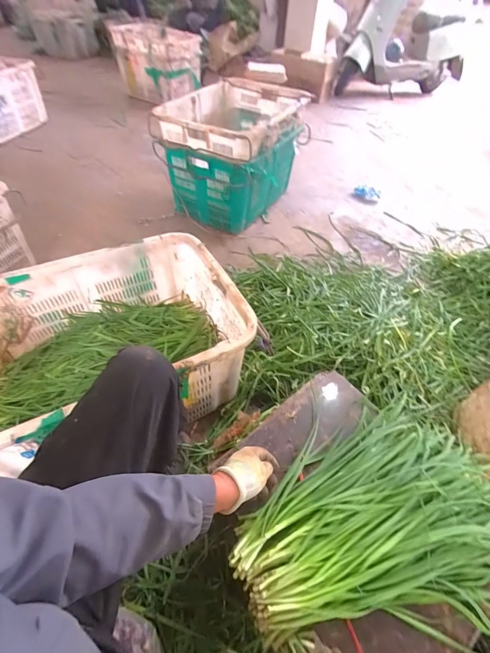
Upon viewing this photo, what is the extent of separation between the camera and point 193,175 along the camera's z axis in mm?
1486

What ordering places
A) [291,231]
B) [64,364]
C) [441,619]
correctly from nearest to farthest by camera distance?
[441,619] < [64,364] < [291,231]

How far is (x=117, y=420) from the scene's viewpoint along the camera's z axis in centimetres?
44.0

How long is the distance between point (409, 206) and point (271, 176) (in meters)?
1.009

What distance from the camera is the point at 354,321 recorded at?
108.1cm

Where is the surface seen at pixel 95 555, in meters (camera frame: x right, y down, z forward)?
(-0.169, 0.260, 0.360)

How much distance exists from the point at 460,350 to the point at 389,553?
87.9cm

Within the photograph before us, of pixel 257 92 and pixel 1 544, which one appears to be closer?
pixel 1 544

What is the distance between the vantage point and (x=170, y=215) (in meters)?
1.732

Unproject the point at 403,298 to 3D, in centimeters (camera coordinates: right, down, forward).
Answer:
(62.0, -11.0, 124.0)

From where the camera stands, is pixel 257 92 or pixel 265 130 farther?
pixel 257 92

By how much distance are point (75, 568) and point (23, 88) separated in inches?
101.91

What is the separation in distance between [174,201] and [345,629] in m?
1.718

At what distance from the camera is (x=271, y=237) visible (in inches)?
63.34

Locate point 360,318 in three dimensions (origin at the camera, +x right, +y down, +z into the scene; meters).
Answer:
(0.396, -0.027, 1.089)

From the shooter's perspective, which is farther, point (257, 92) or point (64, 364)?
point (257, 92)

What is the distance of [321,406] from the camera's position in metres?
0.699

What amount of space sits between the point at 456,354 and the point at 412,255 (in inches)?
26.28

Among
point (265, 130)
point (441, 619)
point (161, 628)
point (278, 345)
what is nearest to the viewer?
point (441, 619)

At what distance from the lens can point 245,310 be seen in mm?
764

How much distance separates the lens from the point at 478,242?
1.677 m

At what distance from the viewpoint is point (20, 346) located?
0.927 m

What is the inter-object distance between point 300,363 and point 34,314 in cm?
78.8
